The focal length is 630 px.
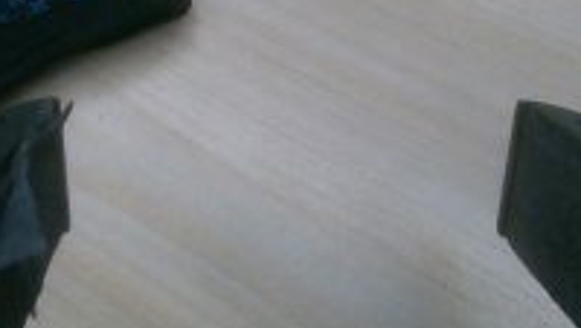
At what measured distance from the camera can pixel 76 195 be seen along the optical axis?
13.9 cm

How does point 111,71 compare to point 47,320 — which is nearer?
point 47,320

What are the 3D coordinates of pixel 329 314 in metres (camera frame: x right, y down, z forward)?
(0.007, 0.030, 0.131)

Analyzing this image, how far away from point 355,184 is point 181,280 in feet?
0.139

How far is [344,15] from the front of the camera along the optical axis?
156 mm

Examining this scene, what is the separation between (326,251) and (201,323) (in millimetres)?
30

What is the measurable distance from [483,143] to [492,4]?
37 mm

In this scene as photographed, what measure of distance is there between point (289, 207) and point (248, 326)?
2.6 cm

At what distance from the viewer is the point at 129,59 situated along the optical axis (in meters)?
0.152

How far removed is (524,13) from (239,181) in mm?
81

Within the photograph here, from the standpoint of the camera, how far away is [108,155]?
0.469 ft

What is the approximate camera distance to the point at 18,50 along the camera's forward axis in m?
0.139

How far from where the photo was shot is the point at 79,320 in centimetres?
13.0

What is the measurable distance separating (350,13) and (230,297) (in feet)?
0.243

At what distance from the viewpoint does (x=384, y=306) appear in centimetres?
13.2

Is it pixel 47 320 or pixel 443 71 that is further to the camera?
pixel 443 71

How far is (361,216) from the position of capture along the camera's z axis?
0.454 ft

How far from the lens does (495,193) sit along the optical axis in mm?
140

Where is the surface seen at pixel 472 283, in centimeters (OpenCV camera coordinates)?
(3.6, 2.3, 13.4)

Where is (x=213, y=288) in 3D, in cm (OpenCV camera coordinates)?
(-1.6, 2.6, 13.3)
